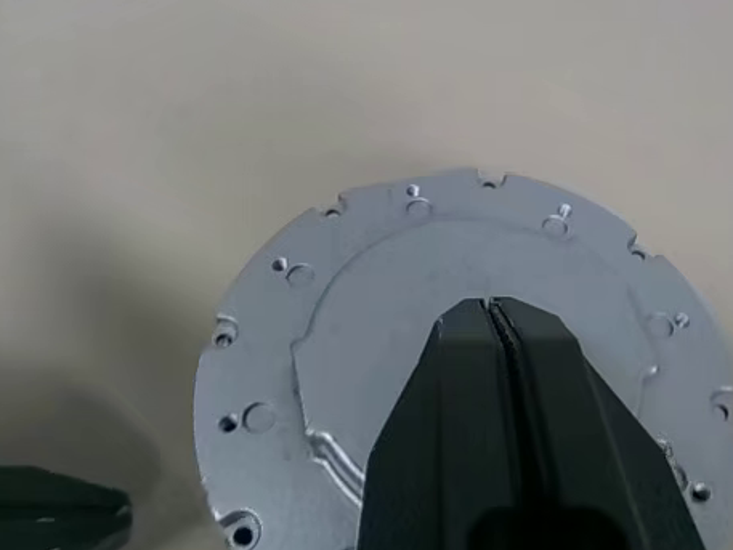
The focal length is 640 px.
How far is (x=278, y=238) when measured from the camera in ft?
0.382

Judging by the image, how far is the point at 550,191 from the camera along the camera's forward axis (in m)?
0.122

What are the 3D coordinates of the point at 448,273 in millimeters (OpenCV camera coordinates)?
(14, 0, 109)

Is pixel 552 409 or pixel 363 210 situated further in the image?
pixel 363 210

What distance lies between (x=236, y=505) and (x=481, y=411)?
0.044m

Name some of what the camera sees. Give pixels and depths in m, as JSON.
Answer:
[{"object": "lid", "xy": [388, 299], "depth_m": 0.107}]

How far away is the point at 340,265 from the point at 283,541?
0.045m

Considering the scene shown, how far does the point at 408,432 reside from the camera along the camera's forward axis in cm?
6.6

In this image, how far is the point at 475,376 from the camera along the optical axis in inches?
2.71

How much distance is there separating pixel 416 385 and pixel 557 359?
0.016 meters

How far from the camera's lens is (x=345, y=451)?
92 mm

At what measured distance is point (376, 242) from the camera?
114mm

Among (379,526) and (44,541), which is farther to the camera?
(44,541)

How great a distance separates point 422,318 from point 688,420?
1.80 inches

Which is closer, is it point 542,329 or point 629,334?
point 542,329

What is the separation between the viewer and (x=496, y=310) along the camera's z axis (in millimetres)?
92

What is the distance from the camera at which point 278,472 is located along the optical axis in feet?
0.303

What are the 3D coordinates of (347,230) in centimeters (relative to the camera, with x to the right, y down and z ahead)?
(-0.3, -0.8, 11.7)
